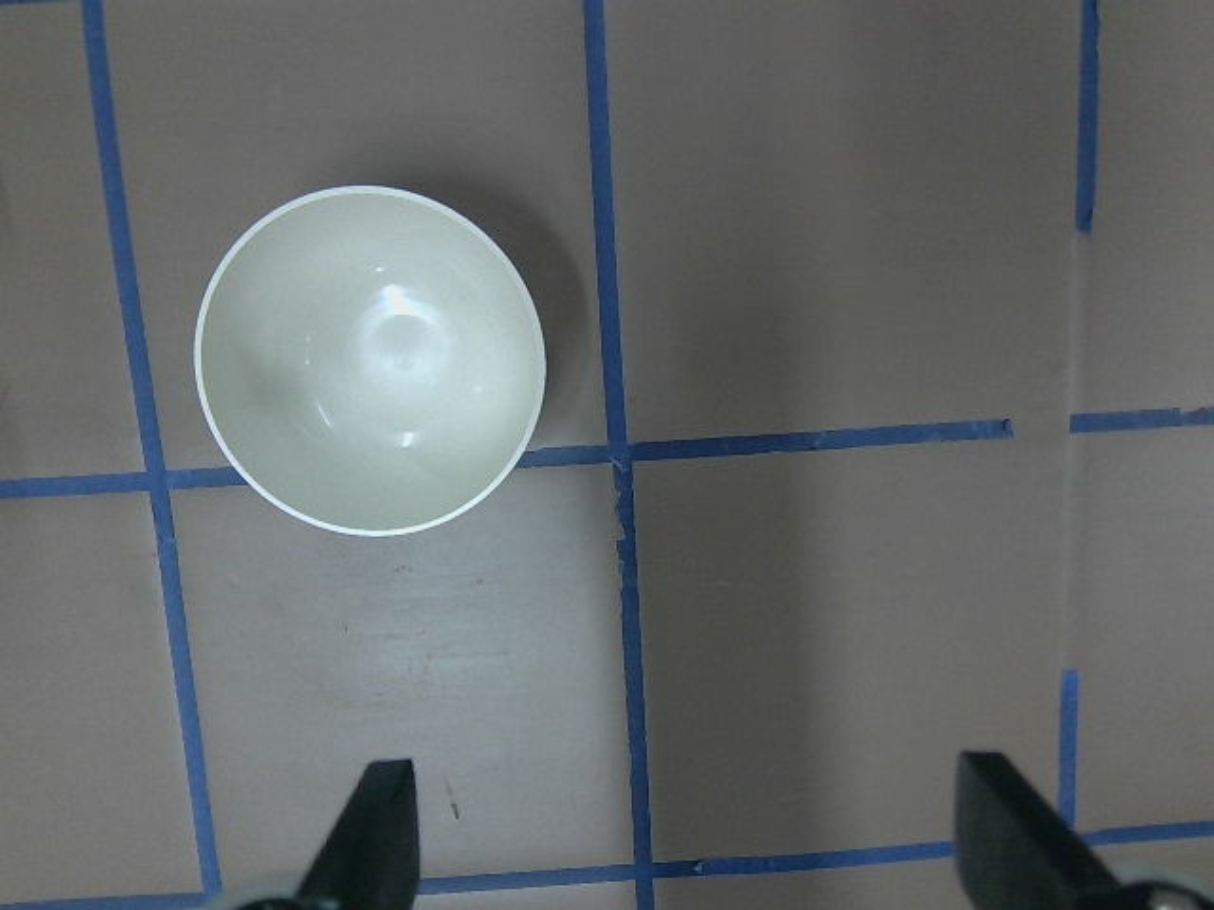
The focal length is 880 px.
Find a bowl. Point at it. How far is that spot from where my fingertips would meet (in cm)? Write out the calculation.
Where the fingertips would meet: at (680, 773), depth: about 16.0 cm
Bowl: at (368, 342), depth: about 44.6 cm
Forward = object depth - fingertip depth = 44.6 - 16.0 = 28.6 cm
Right of the fingertips: about -13.6 cm
Down from the fingertips: about -11.6 cm
Straight-line distance = sqrt(forward^2 + right^2 + down^2) = sqrt(28.6^2 + (-13.6)^2 + (-11.6)^2) = 33.7 cm
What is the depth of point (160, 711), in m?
0.476
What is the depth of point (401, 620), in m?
0.473
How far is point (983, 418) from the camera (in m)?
0.463
